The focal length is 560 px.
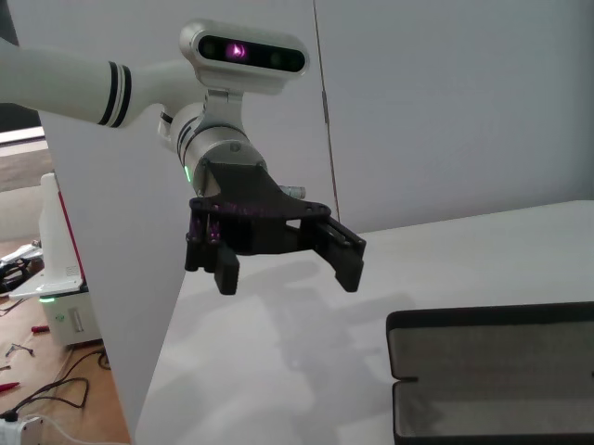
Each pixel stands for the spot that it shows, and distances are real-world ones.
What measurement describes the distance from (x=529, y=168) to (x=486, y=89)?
14.2 cm

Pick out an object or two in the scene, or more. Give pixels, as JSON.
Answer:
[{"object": "case", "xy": [492, 356]}]

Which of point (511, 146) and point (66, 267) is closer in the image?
point (511, 146)

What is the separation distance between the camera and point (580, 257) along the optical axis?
657mm

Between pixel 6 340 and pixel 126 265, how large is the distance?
202.6cm

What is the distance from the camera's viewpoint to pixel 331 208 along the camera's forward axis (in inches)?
33.16

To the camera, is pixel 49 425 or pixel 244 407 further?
pixel 49 425

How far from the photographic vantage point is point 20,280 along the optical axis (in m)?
3.19

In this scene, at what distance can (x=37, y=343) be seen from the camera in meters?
2.44

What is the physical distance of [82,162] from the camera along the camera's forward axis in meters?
0.78

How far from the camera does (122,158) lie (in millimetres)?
787

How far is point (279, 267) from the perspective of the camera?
0.72m

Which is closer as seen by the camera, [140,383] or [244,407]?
[244,407]

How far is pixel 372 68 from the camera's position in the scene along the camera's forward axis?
0.78 metres

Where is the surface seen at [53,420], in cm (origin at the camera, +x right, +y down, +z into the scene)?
(-82.9, 65.2, 188.3)

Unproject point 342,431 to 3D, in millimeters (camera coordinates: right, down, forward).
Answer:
(28, 146, 398)

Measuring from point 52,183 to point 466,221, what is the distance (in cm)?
172.6

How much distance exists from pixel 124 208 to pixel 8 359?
1.87 m
